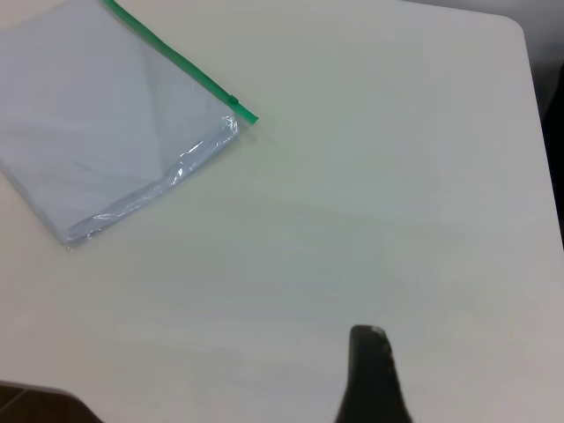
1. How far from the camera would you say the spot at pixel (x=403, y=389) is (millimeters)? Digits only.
451
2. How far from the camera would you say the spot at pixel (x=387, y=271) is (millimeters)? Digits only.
503
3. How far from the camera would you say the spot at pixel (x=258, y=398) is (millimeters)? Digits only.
439
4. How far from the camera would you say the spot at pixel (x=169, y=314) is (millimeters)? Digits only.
471
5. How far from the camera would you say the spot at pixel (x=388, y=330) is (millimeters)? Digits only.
475
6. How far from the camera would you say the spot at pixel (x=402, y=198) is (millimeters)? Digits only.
547
